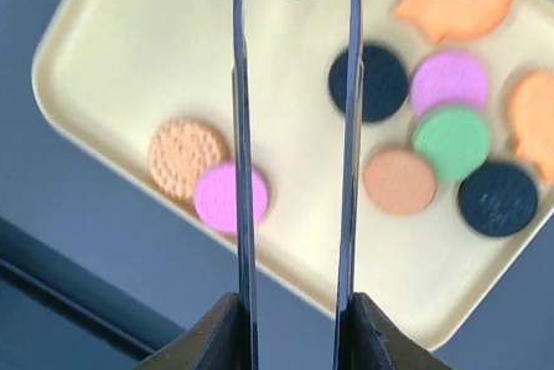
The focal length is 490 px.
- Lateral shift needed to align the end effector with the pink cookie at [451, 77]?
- Right by 86 millimetres.
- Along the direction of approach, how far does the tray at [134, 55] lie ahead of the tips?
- 193 millimetres.
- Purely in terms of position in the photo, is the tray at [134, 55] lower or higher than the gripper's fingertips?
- Higher.
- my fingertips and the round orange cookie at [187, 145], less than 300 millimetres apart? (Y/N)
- Y.
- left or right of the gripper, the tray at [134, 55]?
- Left.
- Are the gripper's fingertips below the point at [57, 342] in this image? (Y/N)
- N.
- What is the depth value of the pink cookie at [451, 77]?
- 277 millimetres.
